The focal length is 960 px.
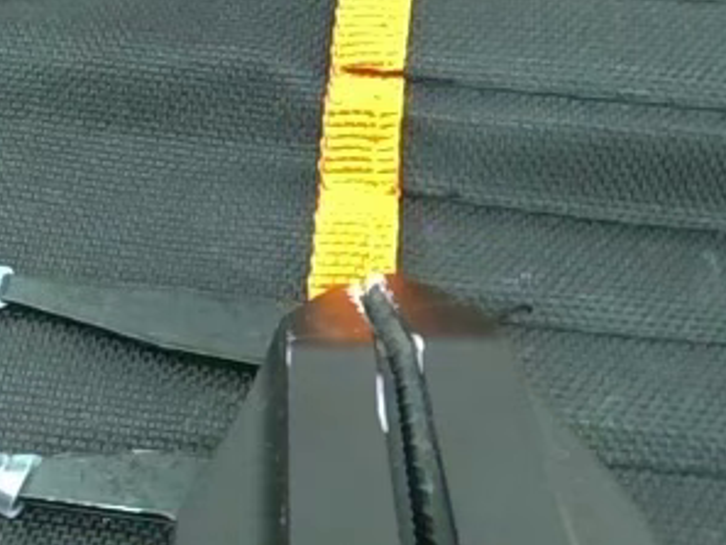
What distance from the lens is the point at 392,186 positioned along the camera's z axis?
0.12 m

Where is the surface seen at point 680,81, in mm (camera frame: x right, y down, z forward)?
(40, -24, 126)

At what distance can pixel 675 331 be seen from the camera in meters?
0.11

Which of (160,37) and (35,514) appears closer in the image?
(35,514)

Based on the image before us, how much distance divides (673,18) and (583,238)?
1.47 inches

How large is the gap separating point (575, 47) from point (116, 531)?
0.08 metres

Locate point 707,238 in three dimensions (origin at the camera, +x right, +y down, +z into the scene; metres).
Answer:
(0.041, -0.004, 0.120)

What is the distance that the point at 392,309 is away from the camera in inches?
3.59

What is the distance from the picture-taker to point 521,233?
118 mm

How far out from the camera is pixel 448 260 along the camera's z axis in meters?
0.12

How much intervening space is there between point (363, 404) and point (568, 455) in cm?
1.5

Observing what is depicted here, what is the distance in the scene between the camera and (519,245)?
0.12 m

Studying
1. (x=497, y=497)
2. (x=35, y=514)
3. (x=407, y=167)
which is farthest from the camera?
(x=407, y=167)

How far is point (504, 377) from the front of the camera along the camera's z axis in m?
0.08

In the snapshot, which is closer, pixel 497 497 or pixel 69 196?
pixel 497 497

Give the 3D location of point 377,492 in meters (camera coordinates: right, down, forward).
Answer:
(0.001, 0.015, 0.066)

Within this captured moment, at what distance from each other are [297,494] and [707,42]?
9.4cm

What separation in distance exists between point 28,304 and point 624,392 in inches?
2.61

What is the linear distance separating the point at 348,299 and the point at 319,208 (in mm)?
23

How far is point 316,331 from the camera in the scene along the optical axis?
8.4 cm

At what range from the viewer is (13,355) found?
0.11 m

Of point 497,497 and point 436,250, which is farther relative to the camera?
point 436,250

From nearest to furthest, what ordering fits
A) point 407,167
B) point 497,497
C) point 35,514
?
point 497,497 < point 35,514 < point 407,167
